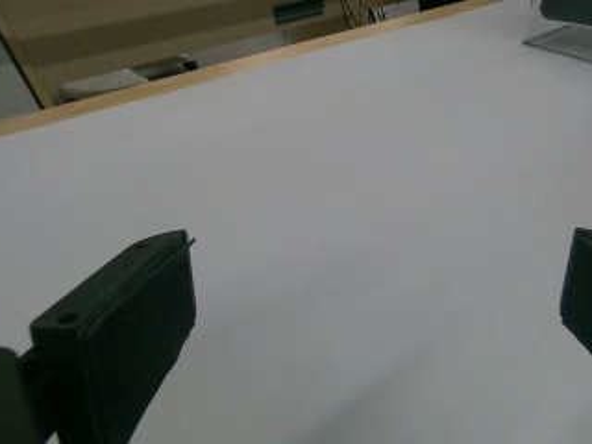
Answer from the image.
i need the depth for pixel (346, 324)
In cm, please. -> around 17 cm
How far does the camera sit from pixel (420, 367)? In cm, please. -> around 15 cm
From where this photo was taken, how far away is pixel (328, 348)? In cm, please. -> around 16 cm
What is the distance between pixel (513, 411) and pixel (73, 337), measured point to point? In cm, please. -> around 14 cm
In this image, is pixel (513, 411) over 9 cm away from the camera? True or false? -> true
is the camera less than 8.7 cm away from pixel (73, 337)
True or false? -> true
